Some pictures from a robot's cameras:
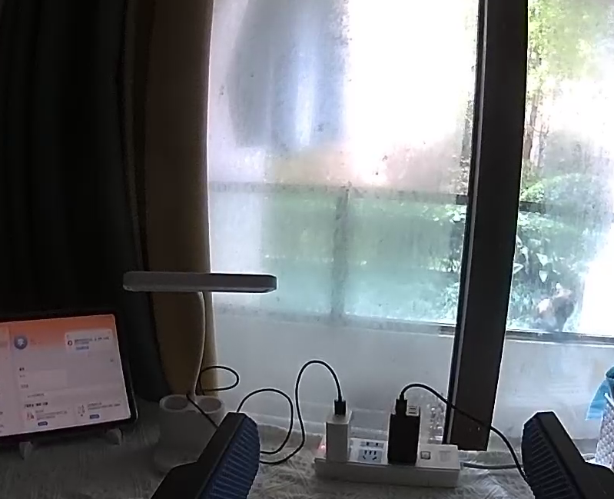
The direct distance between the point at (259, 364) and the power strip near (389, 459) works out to 13 in.
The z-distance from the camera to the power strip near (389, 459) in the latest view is 22 in.
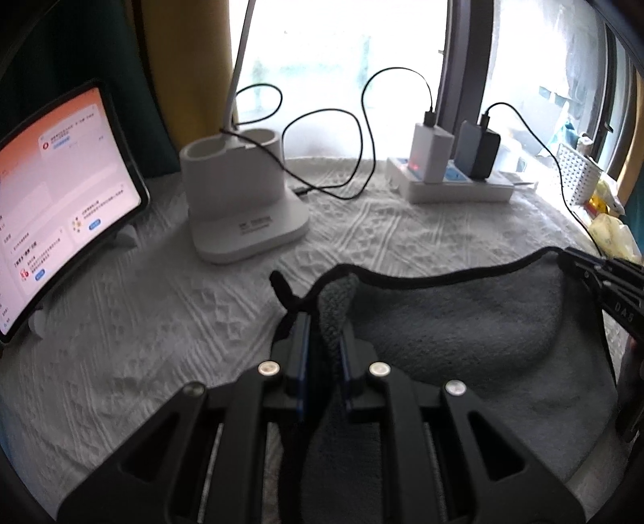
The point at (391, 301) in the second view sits 6 in from the camera.
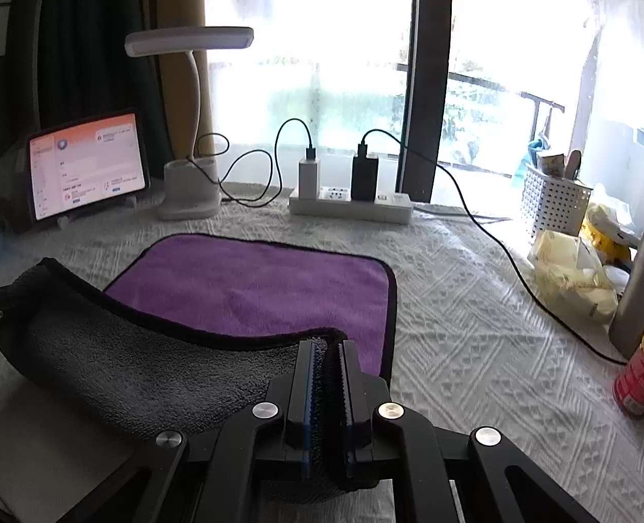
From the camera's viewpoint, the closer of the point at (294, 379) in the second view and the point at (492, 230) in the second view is the point at (294, 379) in the second view.
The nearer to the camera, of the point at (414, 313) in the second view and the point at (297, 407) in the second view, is the point at (297, 407) in the second view.
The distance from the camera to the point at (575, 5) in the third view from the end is 24 in.
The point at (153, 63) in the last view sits 17 in from the camera.
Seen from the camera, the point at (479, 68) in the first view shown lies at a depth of 26 in.
